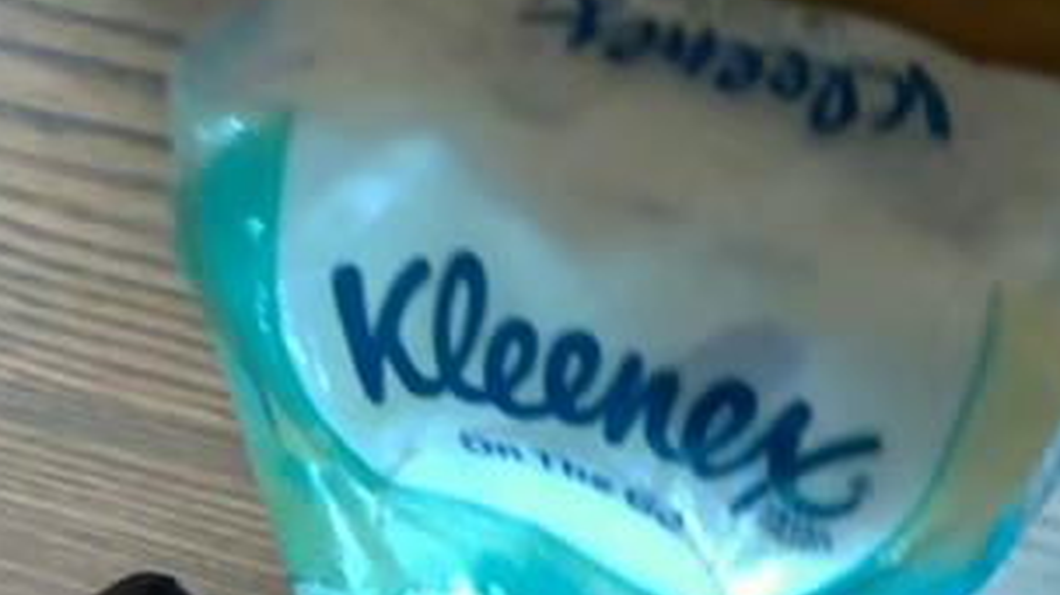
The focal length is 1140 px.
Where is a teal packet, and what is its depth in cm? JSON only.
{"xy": [662, 260], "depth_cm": 5.5}
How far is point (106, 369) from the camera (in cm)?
12.8
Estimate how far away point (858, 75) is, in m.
0.066
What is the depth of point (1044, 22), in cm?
7.0
